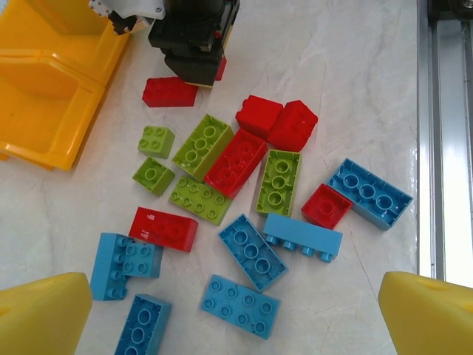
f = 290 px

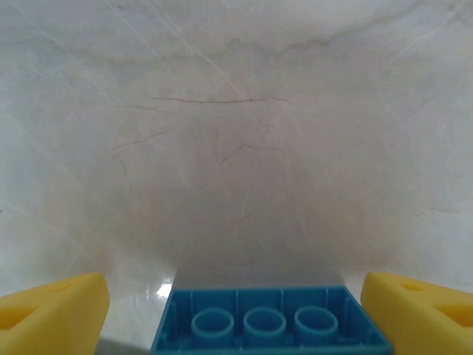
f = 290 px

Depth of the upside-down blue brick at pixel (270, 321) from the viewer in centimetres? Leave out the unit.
9.1
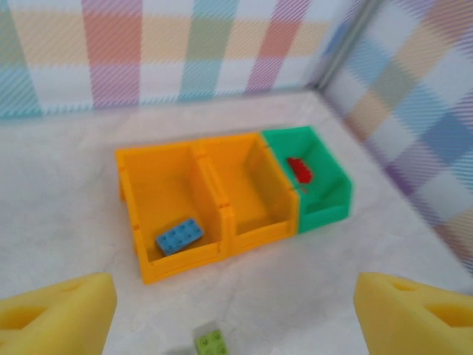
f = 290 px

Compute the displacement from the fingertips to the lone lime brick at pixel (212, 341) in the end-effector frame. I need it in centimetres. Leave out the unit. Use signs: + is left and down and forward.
[2.4, 25.9, 15.9]
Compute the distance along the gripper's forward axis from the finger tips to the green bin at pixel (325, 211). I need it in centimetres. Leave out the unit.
34.9
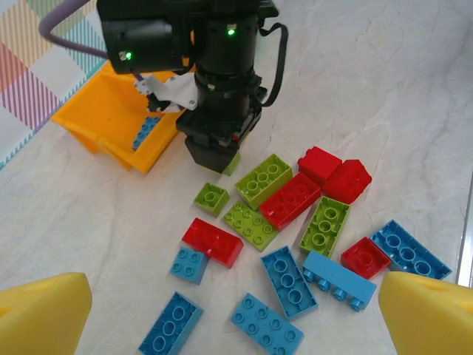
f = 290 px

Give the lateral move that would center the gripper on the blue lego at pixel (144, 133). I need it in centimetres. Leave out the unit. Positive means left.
13.7
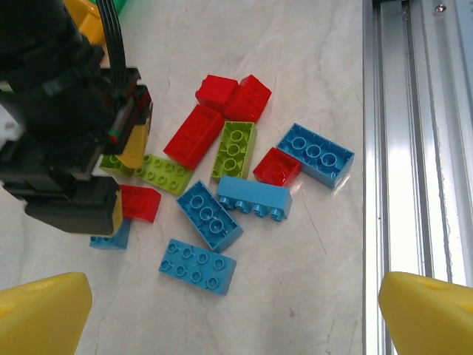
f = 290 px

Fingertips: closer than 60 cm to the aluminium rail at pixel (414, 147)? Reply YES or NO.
YES
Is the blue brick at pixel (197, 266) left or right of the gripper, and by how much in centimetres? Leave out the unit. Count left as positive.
3.1
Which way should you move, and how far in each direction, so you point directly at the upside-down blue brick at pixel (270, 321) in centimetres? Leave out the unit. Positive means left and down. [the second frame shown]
[-1.1, 0.8]
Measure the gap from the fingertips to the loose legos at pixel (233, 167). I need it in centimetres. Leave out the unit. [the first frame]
19.3
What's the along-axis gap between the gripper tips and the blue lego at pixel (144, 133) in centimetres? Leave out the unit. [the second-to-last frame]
37.1
